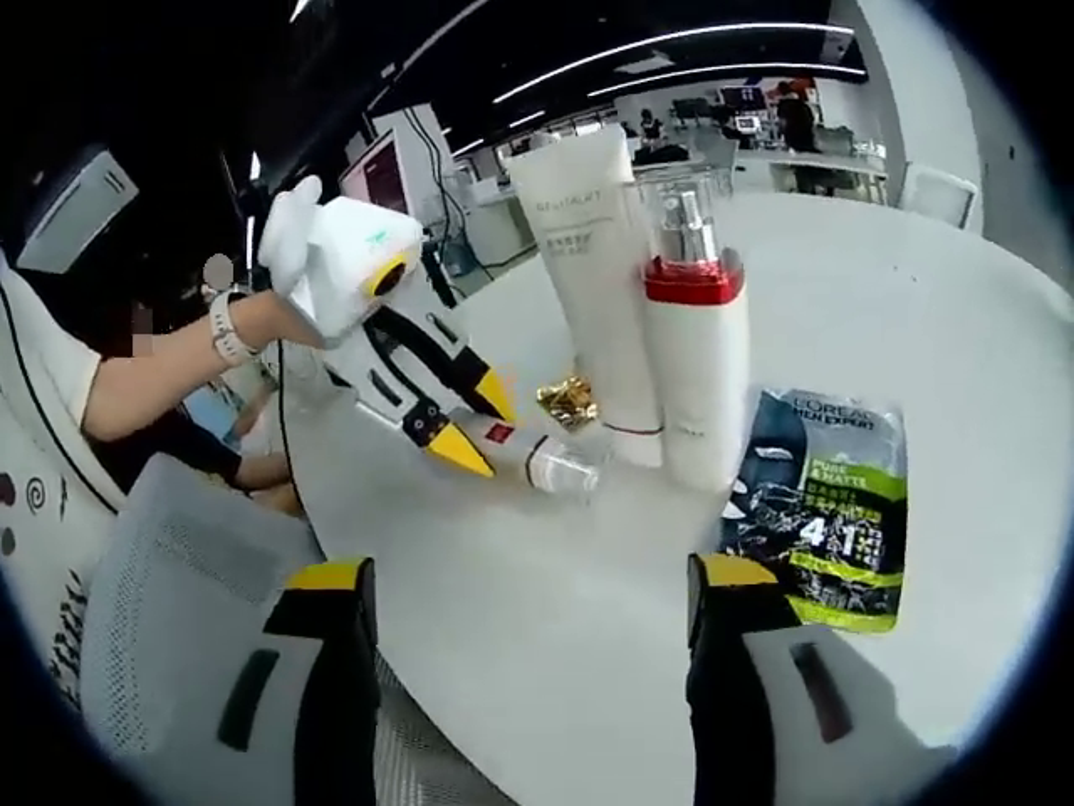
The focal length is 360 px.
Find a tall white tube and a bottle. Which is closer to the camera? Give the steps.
Tall white tube: at (579, 200), depth ≈ 13.0 cm
Bottle: at (534, 457), depth ≈ 20.8 cm
Comparison: 13.0 < 20.8
Answer: tall white tube
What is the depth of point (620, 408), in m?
0.191
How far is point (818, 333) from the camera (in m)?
0.241
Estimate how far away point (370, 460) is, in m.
0.330
